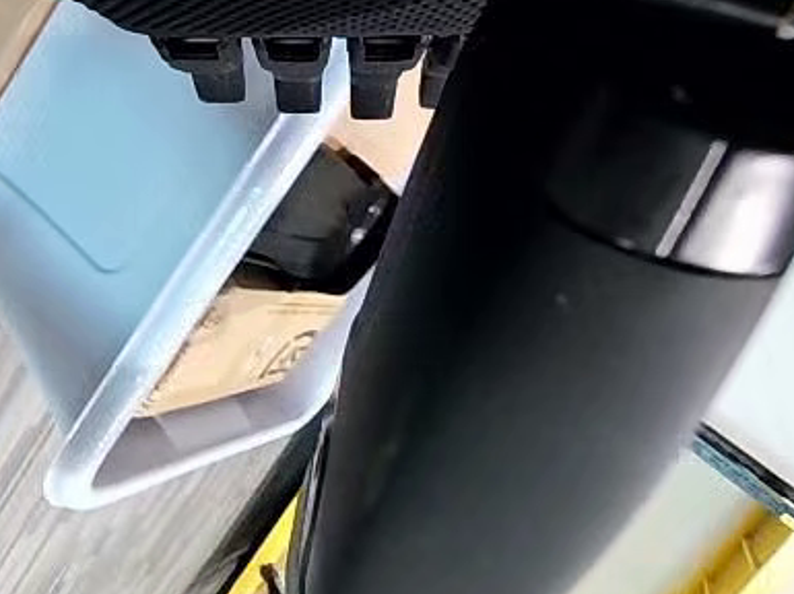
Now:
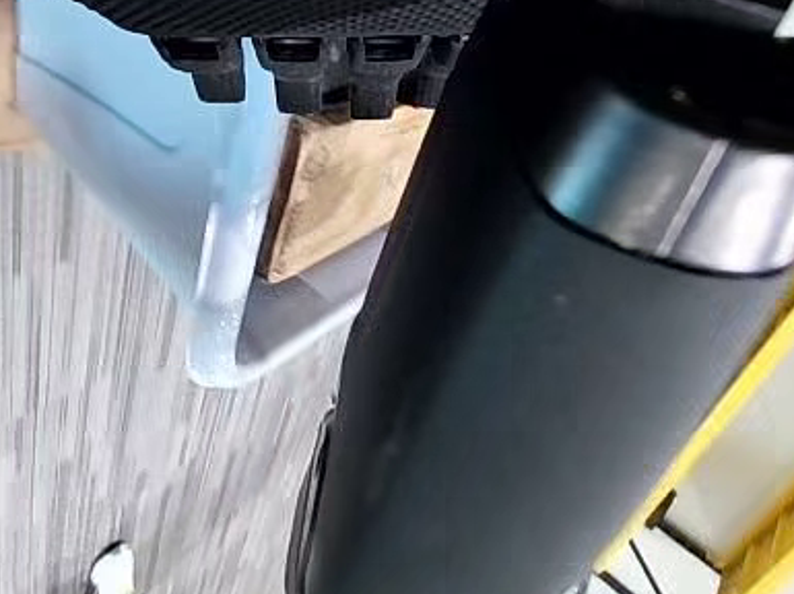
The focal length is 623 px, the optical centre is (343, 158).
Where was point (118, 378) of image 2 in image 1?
out of view
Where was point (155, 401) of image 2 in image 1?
out of view
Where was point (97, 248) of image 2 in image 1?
out of view
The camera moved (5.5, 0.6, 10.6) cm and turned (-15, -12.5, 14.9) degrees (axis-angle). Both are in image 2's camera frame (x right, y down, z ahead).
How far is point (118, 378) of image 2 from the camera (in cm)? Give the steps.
Same point in image 1: out of view, so can't triangulate
Depth ≈ 111.7 cm
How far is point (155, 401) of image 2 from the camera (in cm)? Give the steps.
Same point in image 1: out of view, so can't triangulate
Depth ≈ 123.5 cm
